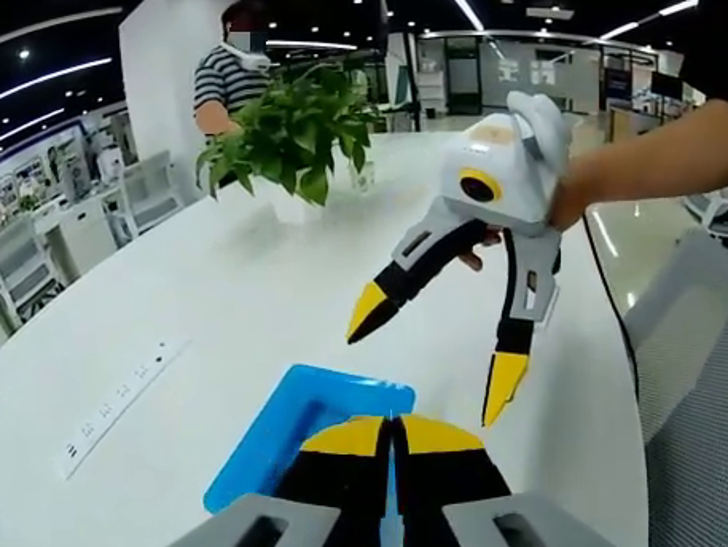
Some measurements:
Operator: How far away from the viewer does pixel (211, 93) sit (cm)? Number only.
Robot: 117.7
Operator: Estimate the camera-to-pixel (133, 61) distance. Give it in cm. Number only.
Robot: 229.8
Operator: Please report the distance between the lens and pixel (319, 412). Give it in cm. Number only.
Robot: 31.9
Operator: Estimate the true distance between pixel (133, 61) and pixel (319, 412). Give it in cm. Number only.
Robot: 380.6
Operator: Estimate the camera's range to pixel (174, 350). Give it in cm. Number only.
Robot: 42.6
